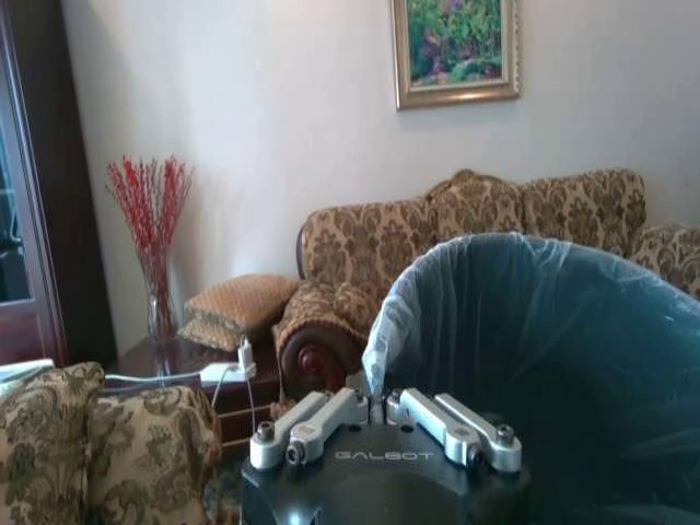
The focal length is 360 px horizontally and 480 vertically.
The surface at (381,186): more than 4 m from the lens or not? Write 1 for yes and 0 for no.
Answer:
0
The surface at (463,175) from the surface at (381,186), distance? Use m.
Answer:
0.50 m
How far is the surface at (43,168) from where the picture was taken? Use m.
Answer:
1.62 m
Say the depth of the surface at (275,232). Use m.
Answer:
2.12 m
